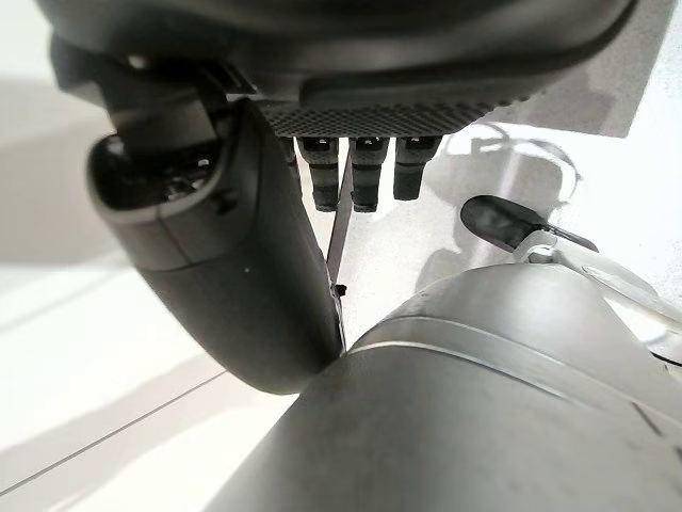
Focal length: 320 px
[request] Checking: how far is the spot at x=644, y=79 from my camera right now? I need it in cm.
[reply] 45.8 centimeters
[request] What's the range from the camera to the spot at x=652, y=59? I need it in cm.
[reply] 45.0 centimeters
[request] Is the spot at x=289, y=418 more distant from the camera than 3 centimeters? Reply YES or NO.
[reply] YES
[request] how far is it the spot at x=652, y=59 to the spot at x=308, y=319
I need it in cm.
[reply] 66.5 centimeters
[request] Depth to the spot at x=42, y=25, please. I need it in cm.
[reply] 21.1 centimeters
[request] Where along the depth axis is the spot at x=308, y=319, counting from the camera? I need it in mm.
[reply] 71 millimeters
